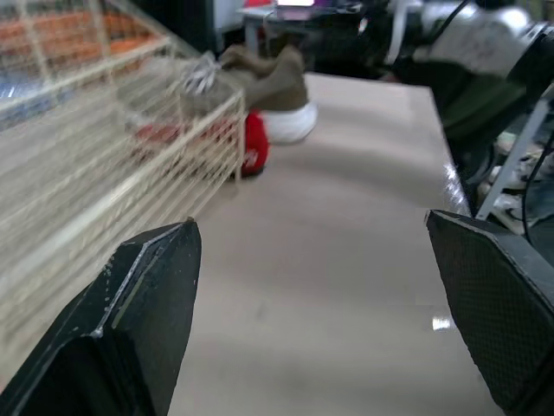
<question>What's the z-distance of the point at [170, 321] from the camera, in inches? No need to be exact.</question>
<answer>3 inches from the camera.</answer>
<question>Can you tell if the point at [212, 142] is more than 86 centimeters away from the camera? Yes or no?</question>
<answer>No.</answer>
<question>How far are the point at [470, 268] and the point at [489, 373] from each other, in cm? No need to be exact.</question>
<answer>Straight line: 2 centimeters.</answer>
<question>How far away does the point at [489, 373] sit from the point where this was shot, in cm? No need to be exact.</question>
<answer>Roughly 7 centimeters.</answer>
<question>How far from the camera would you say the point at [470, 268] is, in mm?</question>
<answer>Around 79 millimeters.</answer>
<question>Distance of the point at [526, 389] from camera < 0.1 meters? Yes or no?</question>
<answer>Yes.</answer>
